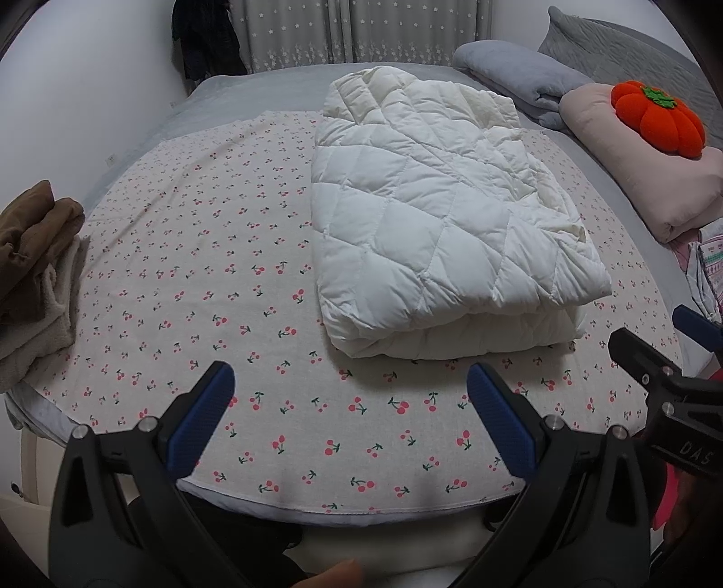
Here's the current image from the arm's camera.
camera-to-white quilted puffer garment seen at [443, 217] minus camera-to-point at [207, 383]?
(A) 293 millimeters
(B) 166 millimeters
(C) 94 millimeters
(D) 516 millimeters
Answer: C
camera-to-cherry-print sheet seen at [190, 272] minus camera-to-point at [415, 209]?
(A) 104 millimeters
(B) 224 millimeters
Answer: A
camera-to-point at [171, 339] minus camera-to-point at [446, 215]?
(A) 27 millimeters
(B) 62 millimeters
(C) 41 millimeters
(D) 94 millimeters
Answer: B
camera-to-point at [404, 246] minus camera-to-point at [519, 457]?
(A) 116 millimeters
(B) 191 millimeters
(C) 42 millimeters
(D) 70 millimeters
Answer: A
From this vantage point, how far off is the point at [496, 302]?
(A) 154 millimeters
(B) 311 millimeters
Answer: A
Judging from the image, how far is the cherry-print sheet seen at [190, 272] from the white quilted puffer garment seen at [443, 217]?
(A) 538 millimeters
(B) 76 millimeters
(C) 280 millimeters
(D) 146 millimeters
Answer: C
